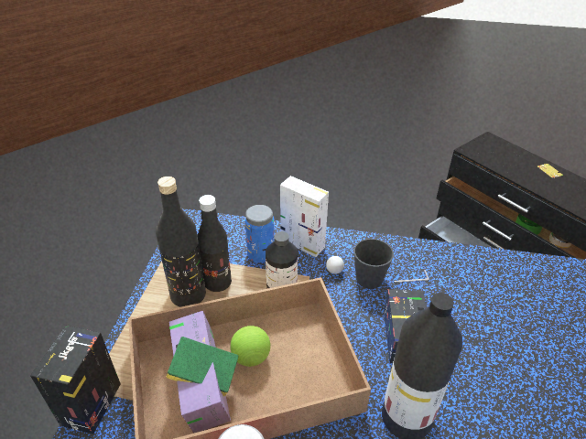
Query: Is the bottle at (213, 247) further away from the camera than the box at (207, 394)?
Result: yep
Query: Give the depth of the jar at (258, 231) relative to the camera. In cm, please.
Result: 110.4 cm.
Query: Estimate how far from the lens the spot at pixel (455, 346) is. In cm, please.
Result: Its depth is about 71.4 cm.
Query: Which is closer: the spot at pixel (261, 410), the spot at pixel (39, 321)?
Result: The spot at pixel (261, 410), I think.
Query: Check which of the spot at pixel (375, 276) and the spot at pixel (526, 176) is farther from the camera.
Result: I'd go with the spot at pixel (526, 176).
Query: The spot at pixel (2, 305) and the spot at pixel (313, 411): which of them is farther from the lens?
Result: The farther one is the spot at pixel (2, 305).
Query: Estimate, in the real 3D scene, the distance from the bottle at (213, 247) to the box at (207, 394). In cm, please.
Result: Somewhere around 29.5 cm.
